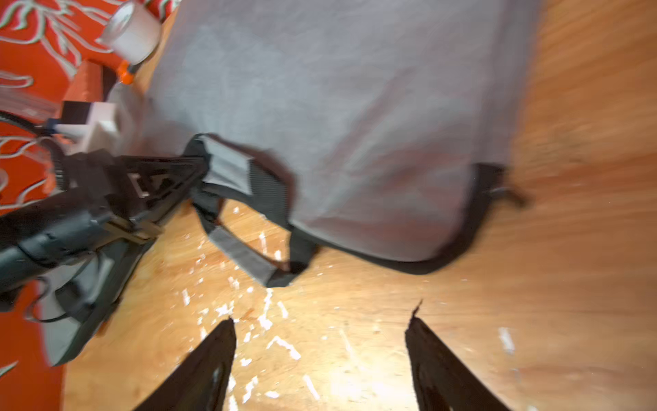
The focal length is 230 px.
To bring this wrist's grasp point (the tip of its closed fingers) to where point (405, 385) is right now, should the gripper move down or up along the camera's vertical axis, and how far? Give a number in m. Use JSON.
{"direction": "down", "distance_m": 0.067}

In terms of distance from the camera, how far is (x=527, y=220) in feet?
0.45

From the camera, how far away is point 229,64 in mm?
276

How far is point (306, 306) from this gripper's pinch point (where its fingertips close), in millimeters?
120

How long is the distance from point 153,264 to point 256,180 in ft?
0.89

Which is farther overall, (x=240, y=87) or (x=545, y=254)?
(x=240, y=87)

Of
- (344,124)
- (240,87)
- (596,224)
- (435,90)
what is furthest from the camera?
(240,87)

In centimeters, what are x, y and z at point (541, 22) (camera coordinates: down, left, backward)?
(-10.6, -13.7, -14.4)

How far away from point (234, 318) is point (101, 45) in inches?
24.44

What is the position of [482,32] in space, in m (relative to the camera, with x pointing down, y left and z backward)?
(-0.110, -0.110, -0.158)

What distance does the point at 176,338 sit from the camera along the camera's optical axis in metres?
0.31

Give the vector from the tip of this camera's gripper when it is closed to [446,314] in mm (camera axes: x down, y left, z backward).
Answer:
(18, -80, -57)

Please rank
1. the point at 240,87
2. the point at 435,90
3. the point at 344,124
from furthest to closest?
the point at 240,87
the point at 344,124
the point at 435,90

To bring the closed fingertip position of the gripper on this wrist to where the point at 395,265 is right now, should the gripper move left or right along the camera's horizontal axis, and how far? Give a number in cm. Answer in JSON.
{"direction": "right", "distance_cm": 5.1}

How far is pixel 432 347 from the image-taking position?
0.08 metres

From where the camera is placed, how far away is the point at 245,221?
0.26 m

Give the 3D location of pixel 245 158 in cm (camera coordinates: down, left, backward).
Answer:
(-4.2, 7.7, -22.6)

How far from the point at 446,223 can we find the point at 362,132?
3.51 inches

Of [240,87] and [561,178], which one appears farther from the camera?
[240,87]

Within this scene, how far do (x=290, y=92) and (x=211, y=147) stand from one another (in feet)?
0.35

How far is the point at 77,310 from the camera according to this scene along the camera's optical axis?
1.063 ft

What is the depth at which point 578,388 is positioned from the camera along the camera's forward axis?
118 millimetres

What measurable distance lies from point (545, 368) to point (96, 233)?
357 mm

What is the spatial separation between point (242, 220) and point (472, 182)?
226 millimetres

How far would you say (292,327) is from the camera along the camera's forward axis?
214 millimetres

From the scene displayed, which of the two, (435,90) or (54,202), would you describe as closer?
(435,90)

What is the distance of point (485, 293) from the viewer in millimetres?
143
